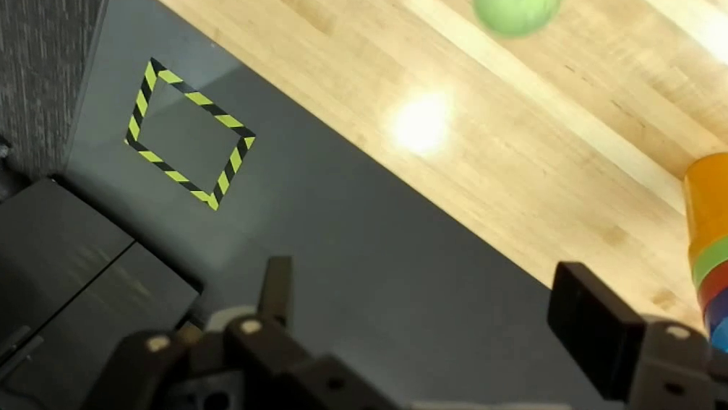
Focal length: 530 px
> How far into the scene is the point at 238,178, counting from the camera?
Roughly 2.06 m from the viewpoint.
> quick check: the point at 502,128 or the point at 300,210 closer to cam?
the point at 502,128
> Is the point at 332,88 nearer the camera than the point at 316,335, or is it the reverse?
That would be the point at 332,88.
> Find the real distance, not the image one, between the point at 502,128 and the point at 579,384.
That's roughly 1.80 m.
> The point at 496,121 or the point at 579,384, farther from camera?
The point at 579,384 is deeper.
> Measure how far the point at 300,210 and the point at 238,178 are from each other.
0.28 m or so.
> Quick check: how far is the point at 496,121 from the point at 332,88?
Just about 0.20 m.
